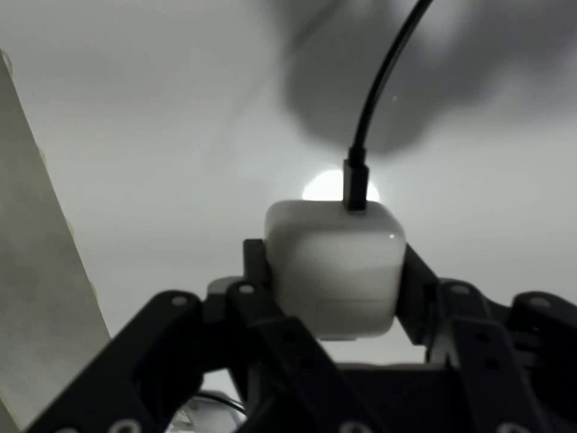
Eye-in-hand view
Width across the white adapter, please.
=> Approximately 4.2 centimeters
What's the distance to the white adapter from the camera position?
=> Approximately 13.9 centimeters
